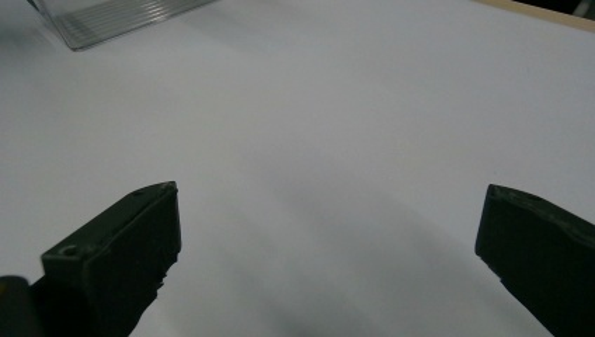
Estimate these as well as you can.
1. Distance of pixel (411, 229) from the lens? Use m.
approximately 0.163 metres
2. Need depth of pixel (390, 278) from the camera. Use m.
approximately 0.147 metres
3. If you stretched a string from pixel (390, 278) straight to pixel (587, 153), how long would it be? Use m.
approximately 0.161 metres
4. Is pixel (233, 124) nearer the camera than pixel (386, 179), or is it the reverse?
pixel (386, 179)
